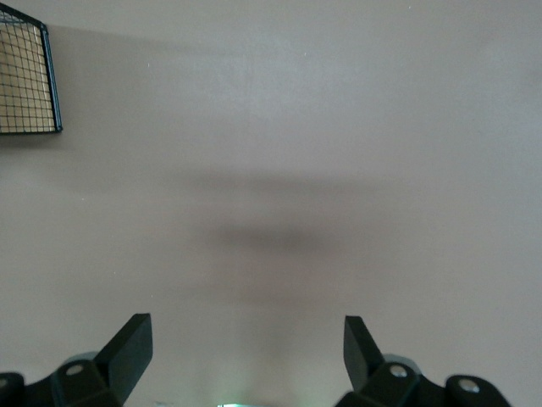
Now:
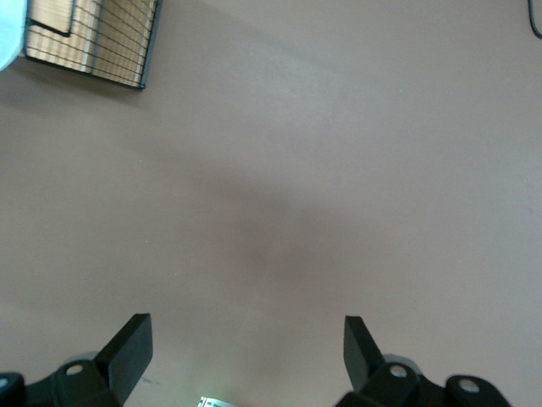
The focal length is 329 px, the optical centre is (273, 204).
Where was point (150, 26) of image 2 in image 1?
[45, 70]
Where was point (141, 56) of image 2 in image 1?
[47, 100]
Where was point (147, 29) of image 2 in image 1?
[43, 73]
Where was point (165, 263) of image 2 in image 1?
[139, 288]
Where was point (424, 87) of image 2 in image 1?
[328, 43]
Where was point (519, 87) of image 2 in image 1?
[424, 12]
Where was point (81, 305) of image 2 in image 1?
[77, 349]
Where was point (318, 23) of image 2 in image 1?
[202, 14]
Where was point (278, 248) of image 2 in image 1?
[239, 244]
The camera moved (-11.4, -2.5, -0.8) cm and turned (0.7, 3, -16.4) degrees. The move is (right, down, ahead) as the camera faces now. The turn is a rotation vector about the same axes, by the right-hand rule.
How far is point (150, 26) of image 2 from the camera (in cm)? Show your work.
Match in image 1: (45, 70)
Lens distortion: small
Corrected for the turn = (45, 70) rotated by (-0.7, -3, 16.4) degrees = (69, 7)
Disparity in x = 69 − 150 = -81 px
Pixels from centre = 69 − 273 = -204 px
Depth = (focal length × move right − pixels from centre × move ahead) / disparity = (329 × (-11.4) − (-204) × (-0.8)) / (-81) = (-3750.6 − 163.2) / (-81) = -3913.8 / (-81) = 48.3 cm
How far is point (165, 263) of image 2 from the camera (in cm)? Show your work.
Match in image 1: (139, 288)
Lens distortion: small
Corrected for the turn = (139, 288) rotated by (-0.7, -3, 16.4) degrees = (99, 249)
Disparity in x = 99 − 165 = -66 px
Pixels from centre = 99 − 273 = -174 px
Depth = (focal length × move right − pixels from centre × move ahead) / disparity = (329 × (-11.4) − (-174) × (-0.8)) / (-66) = (-3750.6 − 139.2) / (-66) = -3889.8 / (-66) = 58.9 cm
